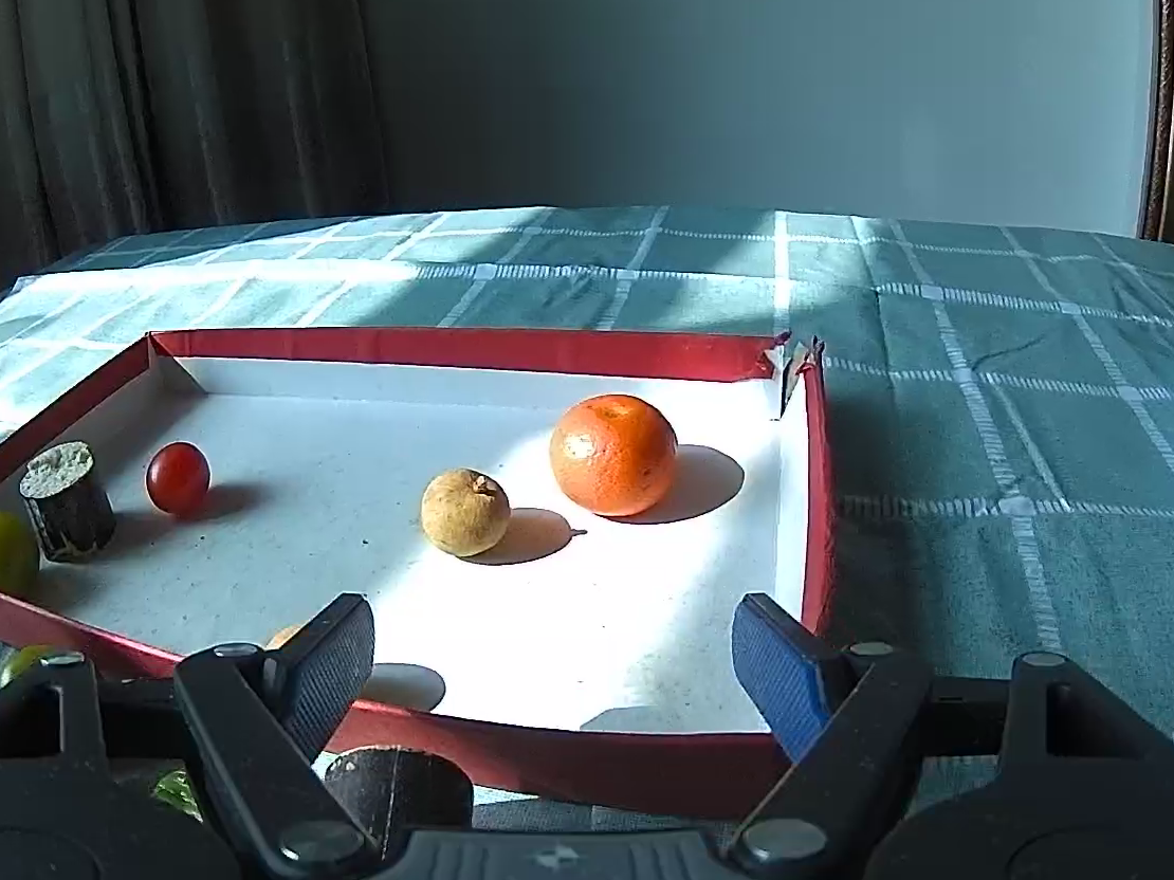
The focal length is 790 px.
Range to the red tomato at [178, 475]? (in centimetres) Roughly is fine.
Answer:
Its depth is about 28 centimetres.
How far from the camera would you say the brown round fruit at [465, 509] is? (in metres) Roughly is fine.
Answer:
Roughly 0.25 metres.
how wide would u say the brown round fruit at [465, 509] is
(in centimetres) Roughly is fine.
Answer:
Looks like 3 centimetres.
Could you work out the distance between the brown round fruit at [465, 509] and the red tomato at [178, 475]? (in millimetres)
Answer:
Roughly 121 millimetres in a straight line.
